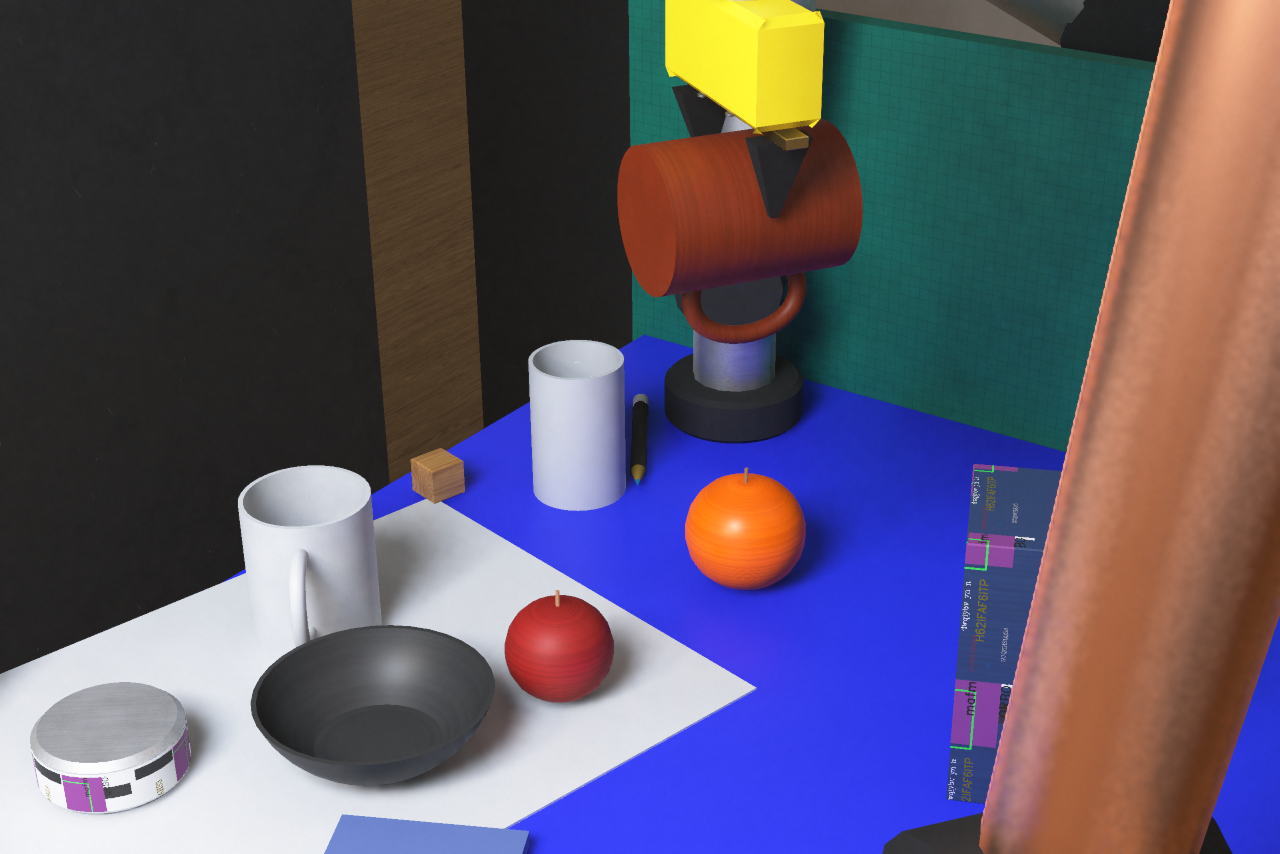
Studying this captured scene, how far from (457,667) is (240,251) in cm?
66.8

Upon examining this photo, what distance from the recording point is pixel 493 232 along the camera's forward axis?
293.2cm

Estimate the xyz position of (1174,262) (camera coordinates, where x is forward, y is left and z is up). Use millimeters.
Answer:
(533, -152, 47)

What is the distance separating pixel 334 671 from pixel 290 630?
5.2 centimetres

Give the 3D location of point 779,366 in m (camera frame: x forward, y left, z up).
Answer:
(1.469, -0.109, 0.047)

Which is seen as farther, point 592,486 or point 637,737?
point 592,486

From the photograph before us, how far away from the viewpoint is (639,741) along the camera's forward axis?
1092mm

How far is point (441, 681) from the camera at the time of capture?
1.116 m

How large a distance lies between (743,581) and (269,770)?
32.7 cm

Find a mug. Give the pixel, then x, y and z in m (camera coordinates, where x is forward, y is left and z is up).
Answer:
(308, 561), at (1.132, 0.200, -0.081)

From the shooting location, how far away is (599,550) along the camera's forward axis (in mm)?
1289

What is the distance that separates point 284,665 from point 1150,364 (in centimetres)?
67.2

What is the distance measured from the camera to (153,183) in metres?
1.556

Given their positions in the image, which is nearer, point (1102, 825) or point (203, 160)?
point (1102, 825)

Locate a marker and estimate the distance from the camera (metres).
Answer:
[639,437], 1.413 metres

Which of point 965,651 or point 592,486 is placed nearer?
point 965,651

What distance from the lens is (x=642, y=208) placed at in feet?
3.145

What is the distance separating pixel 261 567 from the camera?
44.98 inches

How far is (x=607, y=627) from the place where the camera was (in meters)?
1.118
